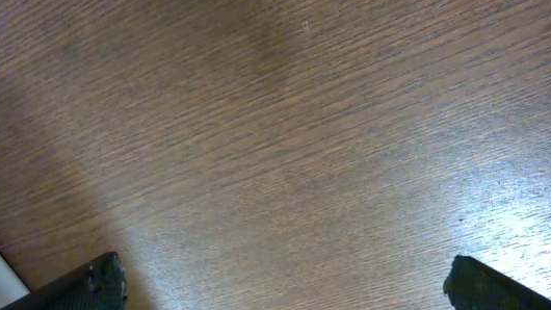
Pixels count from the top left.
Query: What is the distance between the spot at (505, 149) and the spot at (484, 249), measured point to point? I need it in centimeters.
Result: That's roughly 5.7 cm.
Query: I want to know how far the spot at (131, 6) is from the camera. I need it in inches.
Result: Approximately 6.4 in.
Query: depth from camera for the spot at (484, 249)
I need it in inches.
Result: Somewhere near 7.1 in.
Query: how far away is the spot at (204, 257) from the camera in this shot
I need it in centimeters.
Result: Its depth is about 20.5 cm.
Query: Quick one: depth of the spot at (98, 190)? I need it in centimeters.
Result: 19.9 cm or so.
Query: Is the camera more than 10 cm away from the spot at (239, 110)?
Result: Yes
